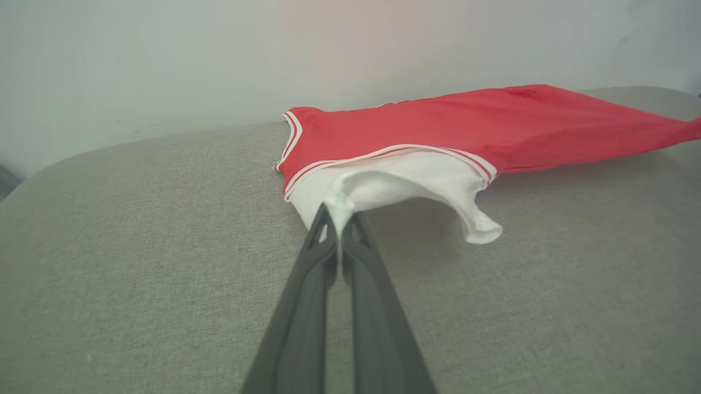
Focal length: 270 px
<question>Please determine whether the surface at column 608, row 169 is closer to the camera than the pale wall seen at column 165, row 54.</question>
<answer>Yes</answer>
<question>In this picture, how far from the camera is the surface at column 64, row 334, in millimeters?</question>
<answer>173 millimeters</answer>
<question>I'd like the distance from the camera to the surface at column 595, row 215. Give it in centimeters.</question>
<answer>23.5 centimeters</answer>
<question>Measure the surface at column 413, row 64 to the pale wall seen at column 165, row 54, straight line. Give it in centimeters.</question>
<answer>44.9 centimeters</answer>
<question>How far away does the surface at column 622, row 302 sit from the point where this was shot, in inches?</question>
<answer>7.2 inches</answer>
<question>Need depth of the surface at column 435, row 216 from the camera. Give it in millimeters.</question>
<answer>235 millimeters</answer>
